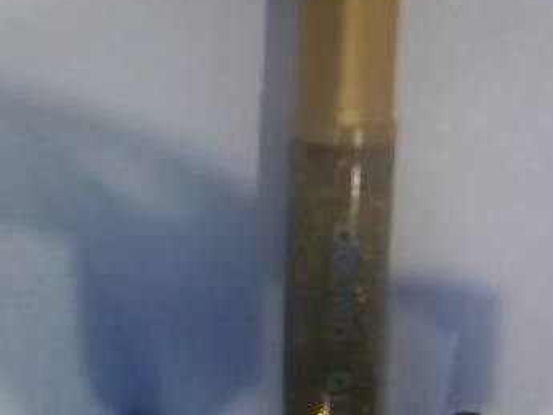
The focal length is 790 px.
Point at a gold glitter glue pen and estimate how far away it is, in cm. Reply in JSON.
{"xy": [343, 130], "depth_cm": 9.4}
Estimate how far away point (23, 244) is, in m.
0.104
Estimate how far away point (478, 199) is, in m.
0.110
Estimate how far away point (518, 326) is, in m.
0.118
